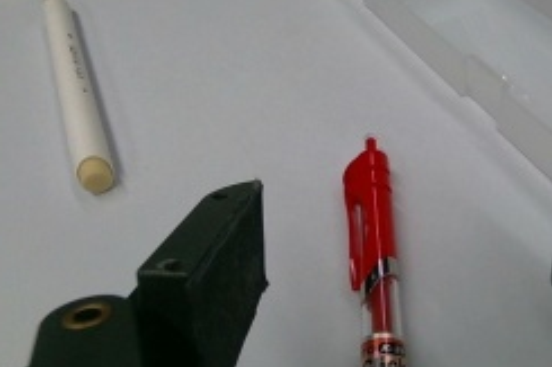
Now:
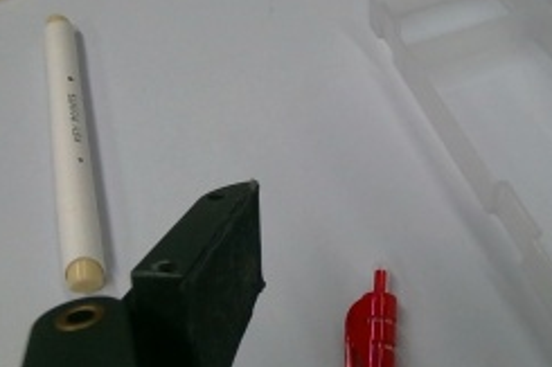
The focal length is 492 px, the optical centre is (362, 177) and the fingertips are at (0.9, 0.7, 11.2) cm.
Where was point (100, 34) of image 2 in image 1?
[93, 12]
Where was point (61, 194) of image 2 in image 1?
[68, 115]
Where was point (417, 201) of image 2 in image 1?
[398, 95]
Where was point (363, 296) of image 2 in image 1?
[359, 155]
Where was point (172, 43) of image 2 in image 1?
[161, 11]
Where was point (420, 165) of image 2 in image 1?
[397, 70]
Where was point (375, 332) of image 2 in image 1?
[372, 178]
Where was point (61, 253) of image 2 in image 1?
[72, 158]
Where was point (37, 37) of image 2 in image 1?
[34, 19]
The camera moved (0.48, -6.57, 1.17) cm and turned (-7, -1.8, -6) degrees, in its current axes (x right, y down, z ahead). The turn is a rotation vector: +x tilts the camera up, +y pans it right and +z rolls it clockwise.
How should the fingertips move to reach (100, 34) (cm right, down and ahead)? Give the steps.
In image 1: (93, 12)
Lens distortion: small
Corrected for the turn = (93, 12) rotated by (7, 1.8, 6) degrees = (121, -83)
Shift in y = -83 - 34 = -117 px
Pixels from centre = -83 - 177 = -260 px
Depth = (focal length * move down - pixels from centre * move ahead) / shift = (492 * (-6.57) - (-260) * 1.17) / (-117) = (-3232.44 - (-304.2)) / (-117) = -2928.24 / (-117) = 25.0 cm
Right of the camera = (x - centre x) * depth / focal length = (100 - 362) * 25.0 / 492 = -13.3 cm
Down from the camera = (y - centre y) * depth / focal length = (34 - 177) * 25.0 / 492 = -7.3 cm
Offset = (right, down, depth) - fingertips = (-13.3, -7.3, 25.0) - (0.9, 0.7, 11.2) = (-14.2, -8.0, 13.8) cm
Between the fingers? no
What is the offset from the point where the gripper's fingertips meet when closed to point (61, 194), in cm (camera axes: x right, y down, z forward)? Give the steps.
In image 1: (68, 115)
Lens distortion: small
Corrected for the turn = (68, 115) rotated by (7, 1.8, 6) degrees = (92, 24)
Shift in y = 24 - 194 = -170 px
Pixels from centre = 24 - 177 = -153 px
Depth = (focal length * move down - pixels from centre * move ahead) / shift = (492 * (-6.57) - (-153) * 1.17) / (-170) = (-3232.44 - (-179.01)) / (-170) = -3053.43 / (-170) = 18.0 cm
Right of the camera = (x - centre x) * depth / focal length = (61 - 362) * 18.0 / 492 = -11.0 cm
Down from the camera = (y - centre y) * depth / focal length = (194 - 177) * 18.0 / 492 = 0.6 cm
Offset = (right, down, depth) - fingertips = (-11.0, 0.6, 18.0) - (0.9, 0.7, 11.2) = (-11.9, -0.1, 6.8) cm
Between the fingers? no
